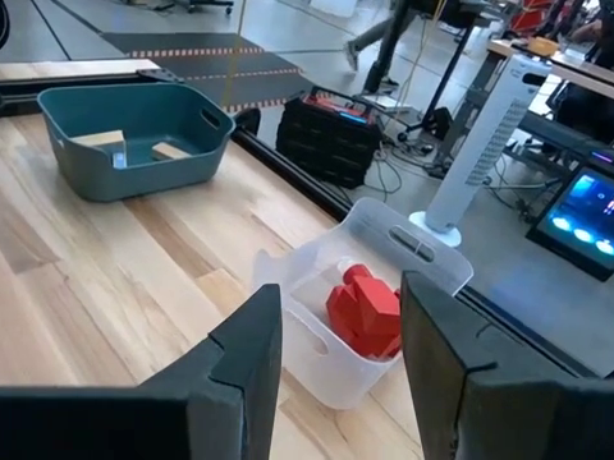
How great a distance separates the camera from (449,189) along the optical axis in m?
2.105

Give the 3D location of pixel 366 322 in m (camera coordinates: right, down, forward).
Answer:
(0.048, 0.075, 0.341)

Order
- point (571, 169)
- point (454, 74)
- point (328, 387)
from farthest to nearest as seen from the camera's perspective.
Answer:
1. point (454, 74)
2. point (571, 169)
3. point (328, 387)

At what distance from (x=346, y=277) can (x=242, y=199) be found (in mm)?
184

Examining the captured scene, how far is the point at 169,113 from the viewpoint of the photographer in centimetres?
58.6

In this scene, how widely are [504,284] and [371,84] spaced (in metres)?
2.071

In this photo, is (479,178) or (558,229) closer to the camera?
(479,178)

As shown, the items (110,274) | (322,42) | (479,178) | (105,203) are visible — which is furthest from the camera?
(322,42)

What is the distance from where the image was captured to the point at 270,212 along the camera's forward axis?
21.20 inches

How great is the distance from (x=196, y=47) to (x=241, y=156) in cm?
348.4

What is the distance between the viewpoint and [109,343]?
12.97 inches

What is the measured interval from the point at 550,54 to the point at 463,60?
3.536 ft

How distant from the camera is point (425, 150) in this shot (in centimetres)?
318.8

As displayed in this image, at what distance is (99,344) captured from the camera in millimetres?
326

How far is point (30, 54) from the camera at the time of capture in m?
2.639

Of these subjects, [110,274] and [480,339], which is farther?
[110,274]

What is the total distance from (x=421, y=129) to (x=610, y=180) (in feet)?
4.610

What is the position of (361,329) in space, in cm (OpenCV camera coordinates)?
(4.6, 8.5, 35.8)

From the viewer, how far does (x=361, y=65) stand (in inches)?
157.24

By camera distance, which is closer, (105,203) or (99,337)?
(99,337)

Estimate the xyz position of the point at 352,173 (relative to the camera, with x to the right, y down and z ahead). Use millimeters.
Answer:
(249, -317, 2341)

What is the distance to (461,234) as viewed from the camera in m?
2.415

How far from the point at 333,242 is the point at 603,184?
7.949 ft
